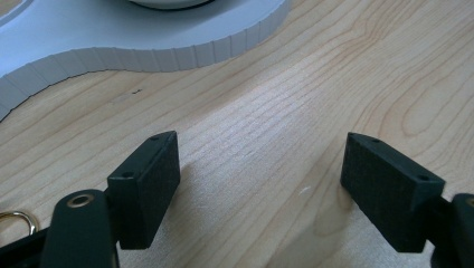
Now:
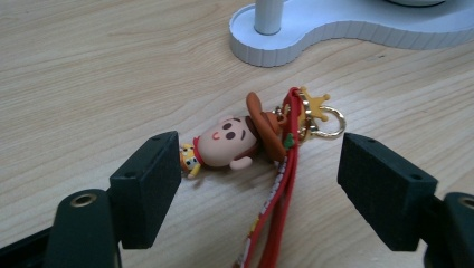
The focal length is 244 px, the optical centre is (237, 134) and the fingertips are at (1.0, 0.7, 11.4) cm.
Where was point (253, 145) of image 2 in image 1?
out of view
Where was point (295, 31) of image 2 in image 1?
out of view
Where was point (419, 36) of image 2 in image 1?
[176, 53]
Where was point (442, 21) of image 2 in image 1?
[205, 27]
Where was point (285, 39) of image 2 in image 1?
out of view
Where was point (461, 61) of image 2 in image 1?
[245, 76]
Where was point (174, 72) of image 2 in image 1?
out of view
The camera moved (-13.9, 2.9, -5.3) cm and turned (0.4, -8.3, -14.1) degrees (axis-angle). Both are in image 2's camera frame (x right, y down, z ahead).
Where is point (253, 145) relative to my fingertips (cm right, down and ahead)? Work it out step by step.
Same point in image 1: out of view, so can't triangulate
Depth by eye ≈ 13.3 cm
Right of the camera = (x - centre x) · depth / focal length = (253 - 237) · 13.3 / 244 = 0.9 cm
Down from the camera = (y - centre y) · depth / focal length = (145 - 134) · 13.3 / 244 = 0.6 cm
Offset = (right, down, depth) - fingertips = (0.9, 0.6, 13.3) - (1.0, 0.7, 11.4) = (-0.1, -0.1, 1.9) cm
Between the fingers? no
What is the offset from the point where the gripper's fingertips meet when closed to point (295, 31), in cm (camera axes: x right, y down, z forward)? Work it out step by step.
Same point in image 1: out of view, so can't triangulate
Depth by eye ≈ 18.1 cm
Right of the camera = (x - centre x) · depth / focal length = (295 - 237) · 18.1 / 244 = 4.3 cm
Down from the camera = (y - centre y) · depth / focal length = (31 - 134) · 18.1 / 244 = -7.6 cm
Offset = (right, down, depth) - fingertips = (4.3, -7.6, 18.1) - (1.0, 0.7, 11.4) = (3.3, -8.3, 6.7) cm
Between the fingers? no
